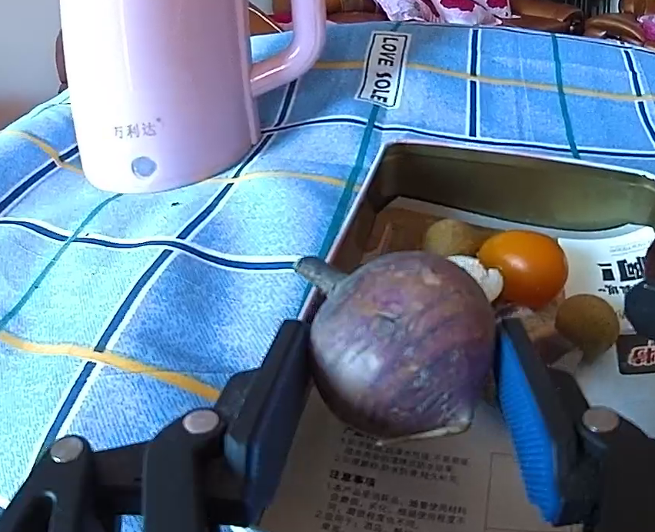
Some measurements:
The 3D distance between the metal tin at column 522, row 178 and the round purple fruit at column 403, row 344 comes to 6.5in.
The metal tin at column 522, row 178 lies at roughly 8.9in from the camera.
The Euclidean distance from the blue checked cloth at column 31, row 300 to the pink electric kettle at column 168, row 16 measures 7.1in.
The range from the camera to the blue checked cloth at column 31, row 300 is 8.5in.
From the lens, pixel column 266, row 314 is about 8.1in away.
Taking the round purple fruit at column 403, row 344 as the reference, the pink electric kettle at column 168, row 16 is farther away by 5.7in.
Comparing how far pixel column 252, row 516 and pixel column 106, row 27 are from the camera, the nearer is pixel column 252, row 516.
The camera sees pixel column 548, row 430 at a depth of 2.9in.
